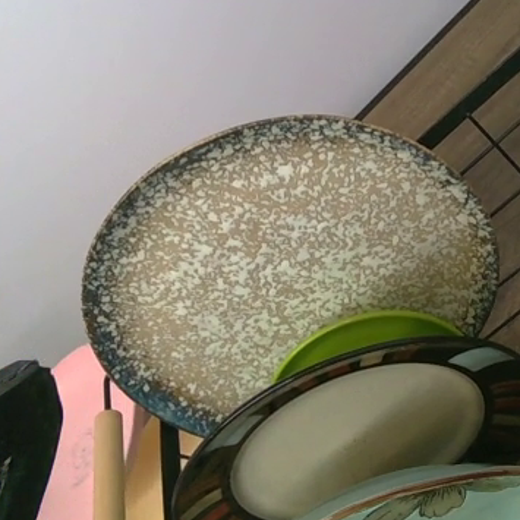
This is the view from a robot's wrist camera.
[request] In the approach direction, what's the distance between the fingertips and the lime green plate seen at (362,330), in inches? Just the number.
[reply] 8.8
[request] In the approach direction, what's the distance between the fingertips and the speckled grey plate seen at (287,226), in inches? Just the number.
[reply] 9.7
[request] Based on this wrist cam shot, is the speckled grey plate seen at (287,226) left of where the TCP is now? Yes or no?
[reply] yes
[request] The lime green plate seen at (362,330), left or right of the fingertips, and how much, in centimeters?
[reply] right 2.8
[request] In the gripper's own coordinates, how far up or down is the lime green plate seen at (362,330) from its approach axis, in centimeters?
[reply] down 16.6
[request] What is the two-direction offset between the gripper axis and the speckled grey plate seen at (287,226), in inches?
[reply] left 0.8, down 4.0
